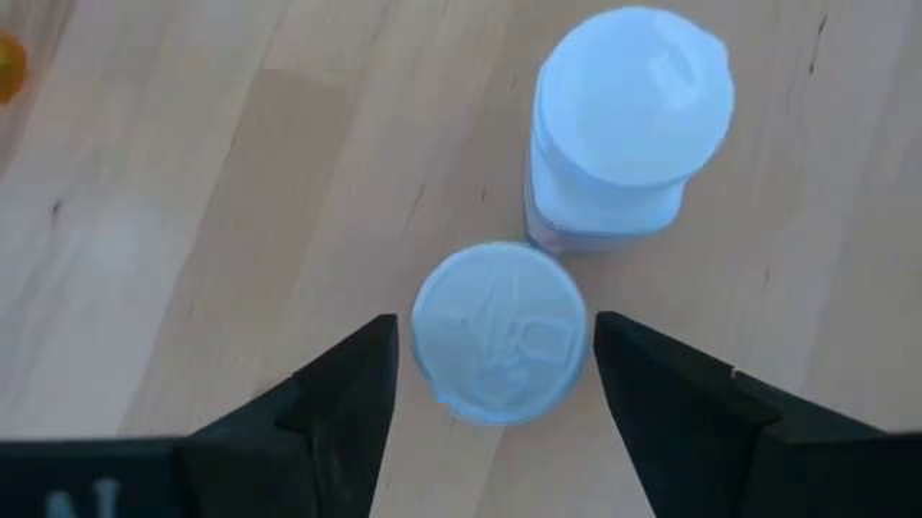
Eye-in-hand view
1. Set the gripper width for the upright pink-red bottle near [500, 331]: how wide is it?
1.4 inches
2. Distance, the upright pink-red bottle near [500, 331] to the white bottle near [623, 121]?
1.9 inches
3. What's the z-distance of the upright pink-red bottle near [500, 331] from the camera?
3.8 inches
